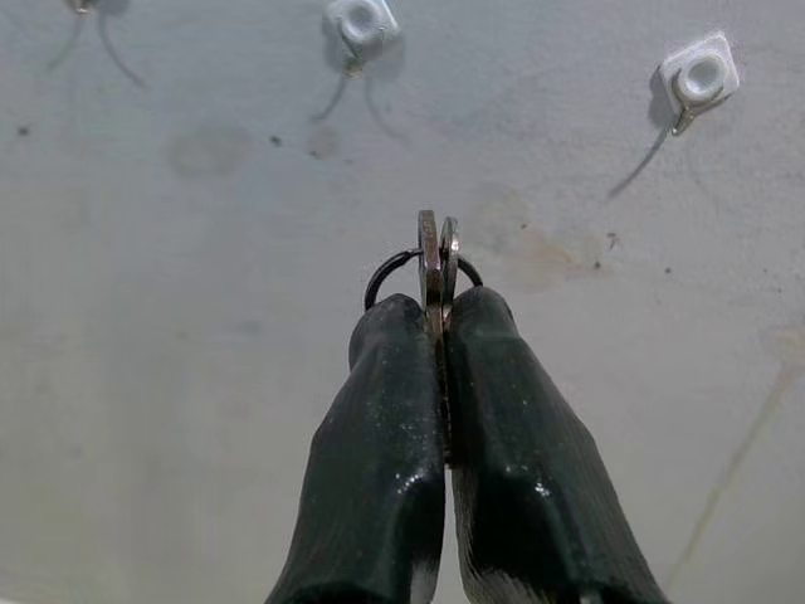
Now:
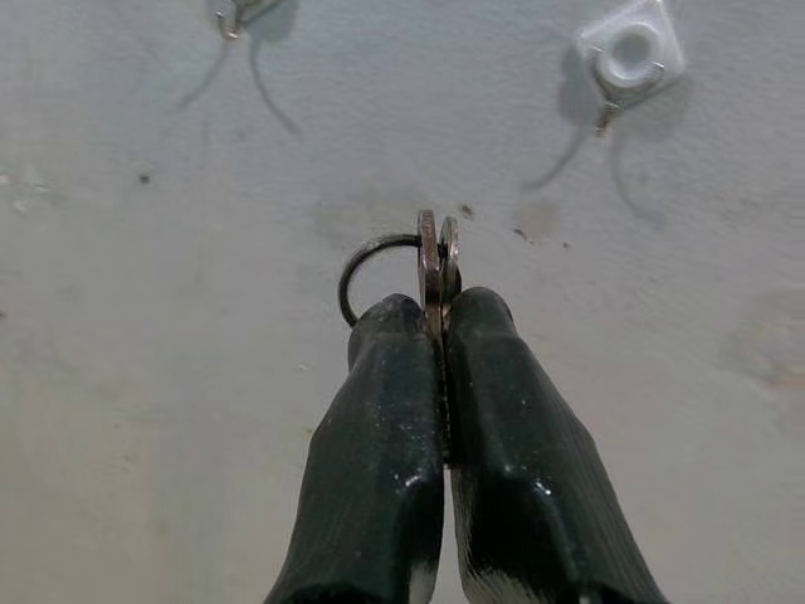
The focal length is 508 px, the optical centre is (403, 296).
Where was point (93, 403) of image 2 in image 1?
out of view
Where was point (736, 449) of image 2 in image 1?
hidden
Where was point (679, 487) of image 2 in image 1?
hidden
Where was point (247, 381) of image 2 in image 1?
[76, 286]
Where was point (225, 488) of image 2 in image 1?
[81, 393]
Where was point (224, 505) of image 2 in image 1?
[84, 409]
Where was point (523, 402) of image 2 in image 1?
on the gripper
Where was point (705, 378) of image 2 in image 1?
[415, 216]
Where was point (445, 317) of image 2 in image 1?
on the gripper
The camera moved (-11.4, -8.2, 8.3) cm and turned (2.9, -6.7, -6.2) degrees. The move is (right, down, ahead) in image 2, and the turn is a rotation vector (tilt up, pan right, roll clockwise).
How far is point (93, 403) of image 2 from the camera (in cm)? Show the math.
Same point in image 1: out of view, so can't triangulate
Depth ≈ 47.5 cm
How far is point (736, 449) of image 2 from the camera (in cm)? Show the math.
Same point in image 1: hidden, so can't triangulate
Depth ≈ 29.3 cm
